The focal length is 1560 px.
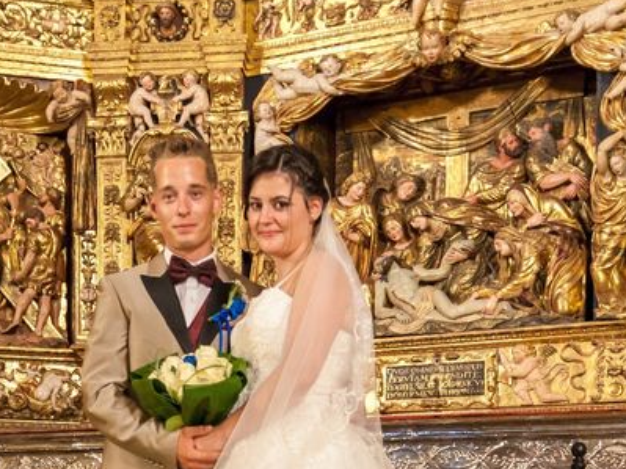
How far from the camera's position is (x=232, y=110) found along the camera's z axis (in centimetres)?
1280

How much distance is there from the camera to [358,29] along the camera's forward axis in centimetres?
1242

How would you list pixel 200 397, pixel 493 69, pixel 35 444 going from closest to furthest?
pixel 200 397 < pixel 35 444 < pixel 493 69

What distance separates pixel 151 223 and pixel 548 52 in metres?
3.54

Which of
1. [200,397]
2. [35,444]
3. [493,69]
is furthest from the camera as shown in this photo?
[493,69]

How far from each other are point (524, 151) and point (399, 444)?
4151 millimetres

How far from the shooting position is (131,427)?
4713 mm

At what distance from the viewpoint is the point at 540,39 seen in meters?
11.4

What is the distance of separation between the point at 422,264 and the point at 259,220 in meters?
7.30

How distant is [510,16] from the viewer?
38.5 feet

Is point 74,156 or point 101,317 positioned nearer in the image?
point 101,317

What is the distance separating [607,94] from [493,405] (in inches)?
92.2

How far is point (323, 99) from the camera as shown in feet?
41.1

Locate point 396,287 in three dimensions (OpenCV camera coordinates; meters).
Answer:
(0.64, 0.41, 11.94)

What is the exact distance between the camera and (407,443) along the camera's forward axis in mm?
8355

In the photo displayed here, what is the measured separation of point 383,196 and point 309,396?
7882 mm

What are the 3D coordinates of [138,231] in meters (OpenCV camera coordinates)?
(-1.43, -0.03, 12.78)

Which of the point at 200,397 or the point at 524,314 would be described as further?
the point at 524,314

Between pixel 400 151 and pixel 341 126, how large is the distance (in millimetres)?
632

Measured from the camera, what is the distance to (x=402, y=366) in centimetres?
1162

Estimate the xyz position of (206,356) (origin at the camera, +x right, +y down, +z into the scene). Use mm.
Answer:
(-314, 360, 4584)

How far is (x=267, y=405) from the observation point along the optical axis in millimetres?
4618
